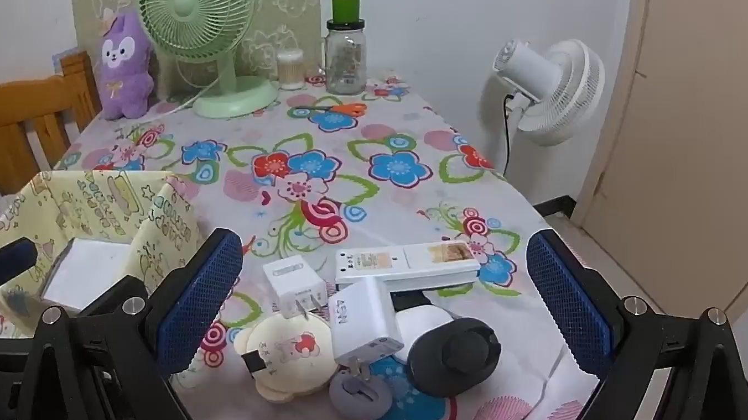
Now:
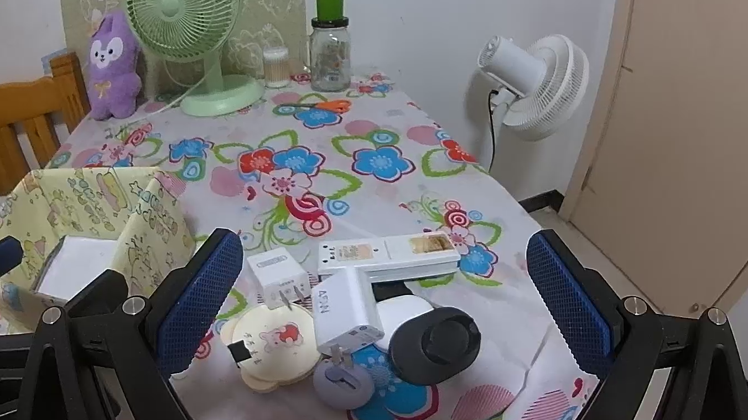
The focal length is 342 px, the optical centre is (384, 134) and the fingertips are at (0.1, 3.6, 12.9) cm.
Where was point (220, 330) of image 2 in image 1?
[234, 338]
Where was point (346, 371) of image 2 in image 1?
[364, 382]
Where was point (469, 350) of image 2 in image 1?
[489, 362]
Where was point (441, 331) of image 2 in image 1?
[461, 343]
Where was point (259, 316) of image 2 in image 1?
[274, 326]
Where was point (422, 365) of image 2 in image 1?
[441, 377]
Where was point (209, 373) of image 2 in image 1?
[222, 382]
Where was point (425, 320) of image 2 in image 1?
[444, 331]
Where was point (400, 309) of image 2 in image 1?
[419, 320]
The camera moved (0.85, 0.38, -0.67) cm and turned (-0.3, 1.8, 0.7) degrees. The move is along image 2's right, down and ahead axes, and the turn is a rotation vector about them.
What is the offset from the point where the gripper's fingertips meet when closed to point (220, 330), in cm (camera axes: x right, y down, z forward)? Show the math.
Same point in image 1: (234, 338)
Lens distortion: too large to triangulate
Estimated depth ~ 21.3 cm
Right of the camera ~ -12.9 cm
Down from the camera ~ 15.3 cm
From the fingertips = (right, down, depth) - fingertips = (-12.9, 15.3, 21.3) - (0.1, 3.6, 12.9) = (-13.0, 11.7, 8.4) cm
Would the fingertips close on that exact spot? no
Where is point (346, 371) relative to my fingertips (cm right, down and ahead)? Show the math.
Same point in image 1: (364, 382)
Lens distortion: too large to triangulate
Estimated depth ~ 19.5 cm
Right of the camera ~ -2.6 cm
Down from the camera ~ 16.4 cm
From the fingertips = (right, down, depth) - fingertips = (-2.6, 16.4, 19.5) - (0.1, 3.6, 12.9) = (-2.7, 12.8, 6.6) cm
Would the fingertips close on that exact spot? no
